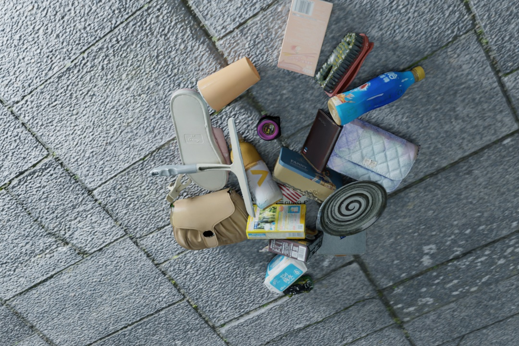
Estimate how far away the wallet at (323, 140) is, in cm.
101.7
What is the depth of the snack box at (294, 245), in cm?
110.6
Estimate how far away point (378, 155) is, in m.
0.993
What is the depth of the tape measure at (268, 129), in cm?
103.1
